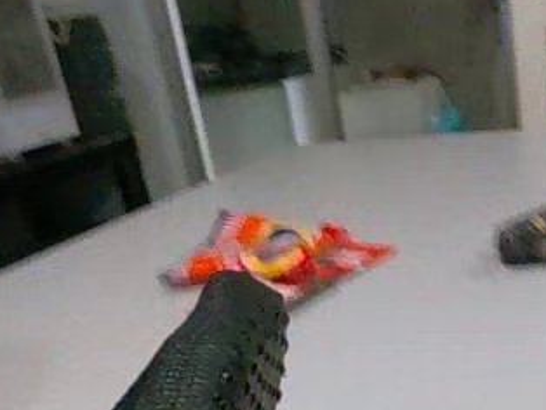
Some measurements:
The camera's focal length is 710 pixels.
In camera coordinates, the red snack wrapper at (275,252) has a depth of 52.0 cm.
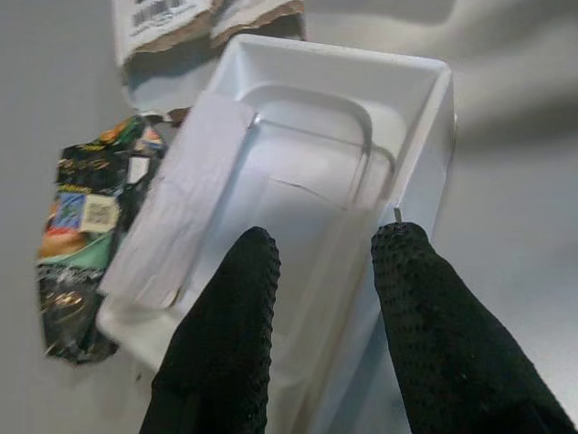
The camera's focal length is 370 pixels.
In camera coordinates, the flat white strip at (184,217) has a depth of 15.4 cm.
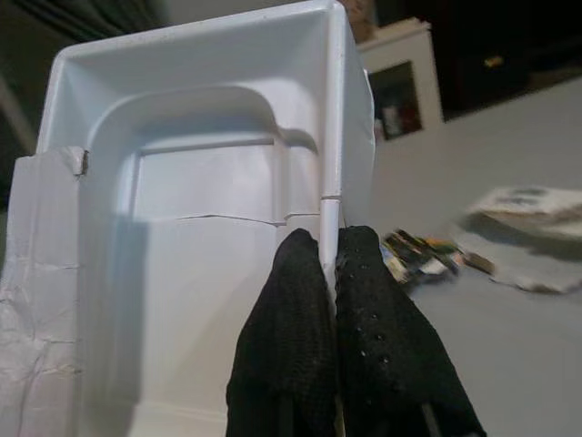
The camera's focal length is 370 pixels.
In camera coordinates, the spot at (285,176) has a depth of 11.9 cm.
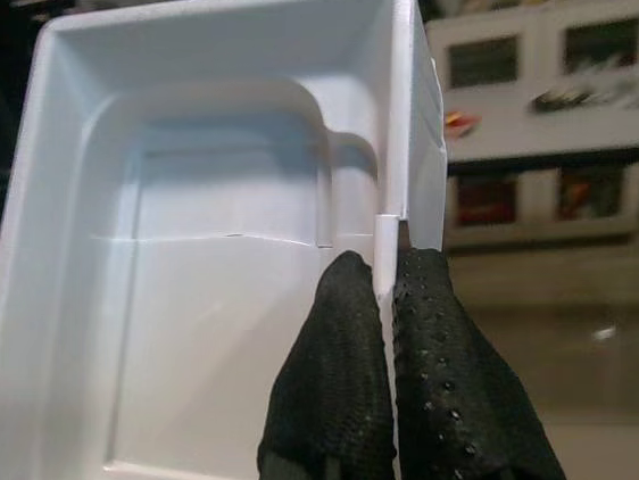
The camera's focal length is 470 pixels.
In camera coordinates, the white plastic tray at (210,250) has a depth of 13.3 cm.
